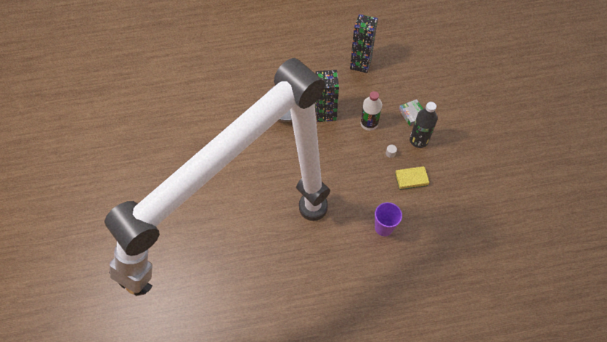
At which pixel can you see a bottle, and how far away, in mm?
[371,112], 1586 mm

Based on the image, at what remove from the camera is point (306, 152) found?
45.48 inches

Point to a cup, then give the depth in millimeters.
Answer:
(387, 218), 1494 millimeters

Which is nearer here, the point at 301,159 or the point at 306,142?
the point at 306,142

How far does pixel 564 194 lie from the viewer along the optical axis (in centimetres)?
154.6

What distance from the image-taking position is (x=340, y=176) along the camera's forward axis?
1595 mm

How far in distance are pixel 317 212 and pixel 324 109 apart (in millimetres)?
376

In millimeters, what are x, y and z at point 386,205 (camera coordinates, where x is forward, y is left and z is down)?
(1433, -253, 104)

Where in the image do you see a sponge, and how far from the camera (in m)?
(412, 178), 1.558 m

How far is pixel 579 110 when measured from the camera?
170.4 cm

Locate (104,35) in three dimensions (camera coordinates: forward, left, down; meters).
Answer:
(1.937, 0.825, -0.562)

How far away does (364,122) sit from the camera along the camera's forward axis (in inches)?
65.16

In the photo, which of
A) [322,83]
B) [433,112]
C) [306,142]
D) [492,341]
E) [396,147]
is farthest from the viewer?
[396,147]

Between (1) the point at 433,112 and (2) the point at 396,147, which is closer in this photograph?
(1) the point at 433,112

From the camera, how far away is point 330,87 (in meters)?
1.536

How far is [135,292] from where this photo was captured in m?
1.024

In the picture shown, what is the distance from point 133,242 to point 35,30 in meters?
1.561

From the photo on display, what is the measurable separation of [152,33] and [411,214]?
1.275 m

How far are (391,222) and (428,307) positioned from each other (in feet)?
0.899

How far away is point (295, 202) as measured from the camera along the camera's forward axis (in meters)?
1.550
